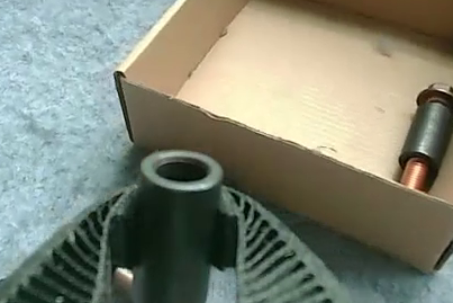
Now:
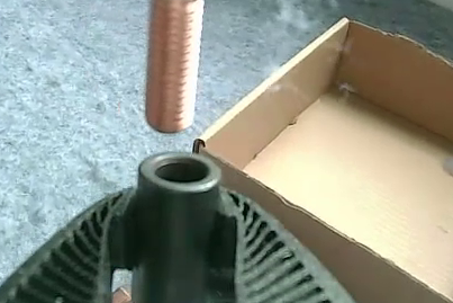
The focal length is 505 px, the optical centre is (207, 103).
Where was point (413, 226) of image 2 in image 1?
[349, 111]
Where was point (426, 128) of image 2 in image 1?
[355, 13]
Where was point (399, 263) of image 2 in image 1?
[339, 148]
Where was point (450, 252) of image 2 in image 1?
[386, 128]
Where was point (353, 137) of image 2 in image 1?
[285, 37]
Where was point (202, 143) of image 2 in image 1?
[122, 74]
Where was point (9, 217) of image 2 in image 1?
out of view
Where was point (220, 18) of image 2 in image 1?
out of view
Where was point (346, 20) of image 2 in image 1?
out of view
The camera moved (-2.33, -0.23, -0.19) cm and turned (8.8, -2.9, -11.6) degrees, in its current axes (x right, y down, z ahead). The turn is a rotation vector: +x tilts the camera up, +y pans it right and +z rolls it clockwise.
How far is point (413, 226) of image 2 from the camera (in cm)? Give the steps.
Match in image 1: (349, 111)
Lens distortion: small
Corrected for the turn = (349, 111) rotated by (-8.8, 2.9, 11.6) degrees = (367, 222)
Shift in x = 367 - 413 = -46 px
Pixels from centre = 367 - 207 = 160 px
Depth = (focal length * move right - pixels from centre * move ahead) / shift = (505 * (-2.33) - 160 * (-0.19)) / (-46) = (-1176.65 - (-30.4)) / (-46) = -1146.25 / (-46) = 24.9 cm
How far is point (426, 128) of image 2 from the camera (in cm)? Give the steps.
Match in image 1: (355, 13)
Lens distortion: small
Corrected for the turn = (355, 13) rotated by (-8.8, 2.9, 11.6) degrees = (389, 124)
Shift in x = 389 - 426 = -37 px
Pixels from centre = 389 - 207 = 182 px
Depth = (focal length * move right - pixels from centre * move ahead) / shift = (505 * (-2.33) - 182 * (-0.19)) / (-37) = (-1176.65 - (-34.58)) / (-37) = -1142.07 / (-37) = 30.9 cm
